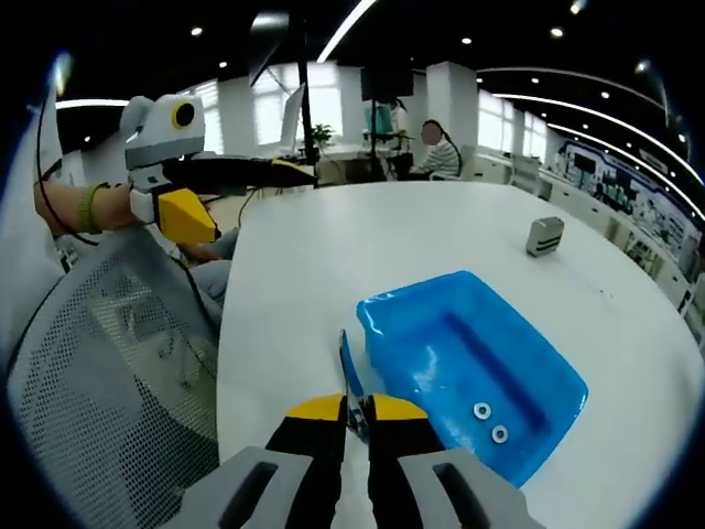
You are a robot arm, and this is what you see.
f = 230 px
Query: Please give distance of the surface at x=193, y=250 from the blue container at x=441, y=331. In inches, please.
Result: About 37.6 inches.
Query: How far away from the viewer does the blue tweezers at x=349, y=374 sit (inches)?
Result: About 7.0 inches.
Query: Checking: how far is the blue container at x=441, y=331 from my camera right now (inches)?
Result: About 8.4 inches.
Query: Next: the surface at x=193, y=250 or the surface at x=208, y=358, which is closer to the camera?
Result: The surface at x=208, y=358.
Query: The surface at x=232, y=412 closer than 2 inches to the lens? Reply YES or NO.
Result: NO.
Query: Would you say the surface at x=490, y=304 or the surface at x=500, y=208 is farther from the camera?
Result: The surface at x=500, y=208.
